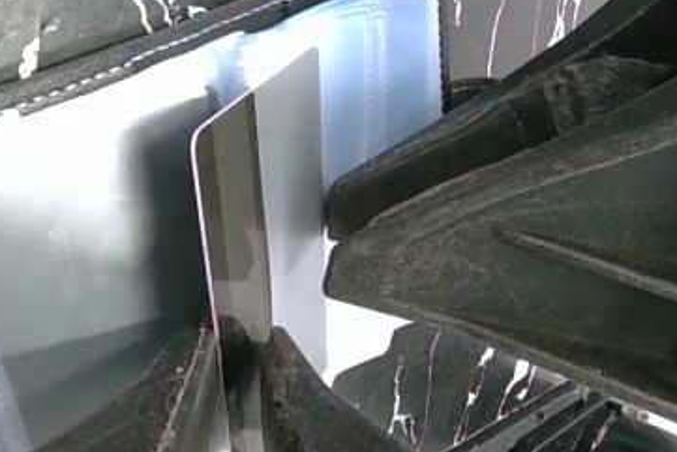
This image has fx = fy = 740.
The side-to-side move that centers the gripper on the card at pixel (263, 199) is 0.5 cm right.
The axial distance from the jaws to the card at pixel (263, 199) is 2.3 cm.
